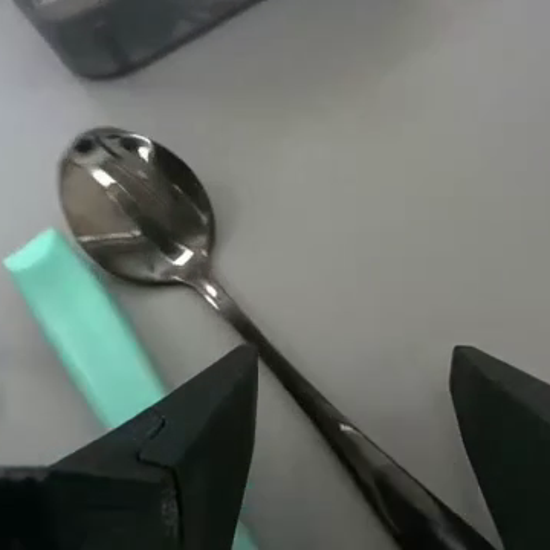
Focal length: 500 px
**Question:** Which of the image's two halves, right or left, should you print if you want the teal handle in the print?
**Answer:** left

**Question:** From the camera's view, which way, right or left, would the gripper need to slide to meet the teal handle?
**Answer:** left

